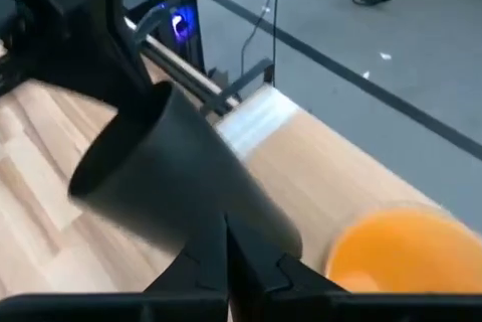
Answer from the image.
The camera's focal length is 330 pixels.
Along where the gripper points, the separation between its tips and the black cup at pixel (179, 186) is 4.4 cm.
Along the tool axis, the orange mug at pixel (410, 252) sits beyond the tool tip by 5.7 cm.
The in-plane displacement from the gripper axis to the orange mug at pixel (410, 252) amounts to 10.8 cm right and 5.1 cm down.
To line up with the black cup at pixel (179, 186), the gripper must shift left.
